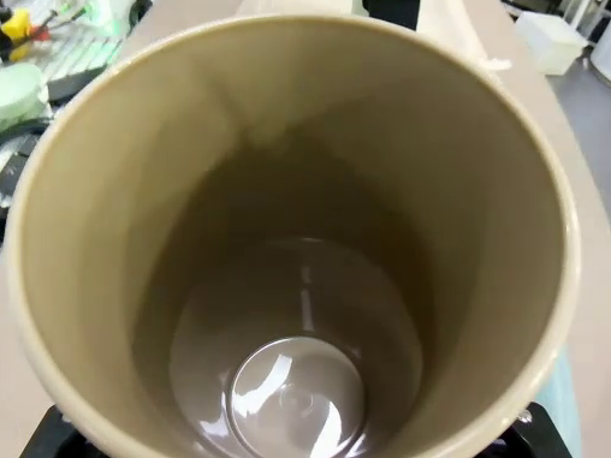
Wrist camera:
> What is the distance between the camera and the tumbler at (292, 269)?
Approximately 0.153 m.
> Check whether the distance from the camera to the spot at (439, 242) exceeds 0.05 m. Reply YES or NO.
YES.
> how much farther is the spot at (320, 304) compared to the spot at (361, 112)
Approximately 0.038 m.
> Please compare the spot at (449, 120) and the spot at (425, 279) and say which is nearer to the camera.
The spot at (449, 120).
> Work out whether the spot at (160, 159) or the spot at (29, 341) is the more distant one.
The spot at (160, 159).
